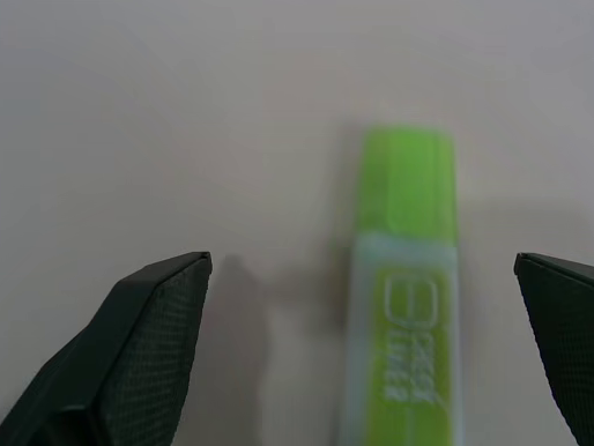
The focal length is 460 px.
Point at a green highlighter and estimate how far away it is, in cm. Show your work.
Position in the image: (405, 333)
Endpoints: (348, 316), (458, 316)
Apparent span = 458 - 348 = 110 px
True span ≈ 2.4 cm
Distance = focal length * true span / apparent span = 460 * 2.4 / 110 = 10.0 cm
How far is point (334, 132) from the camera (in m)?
0.131
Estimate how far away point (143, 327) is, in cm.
6.7
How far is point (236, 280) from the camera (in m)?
0.110
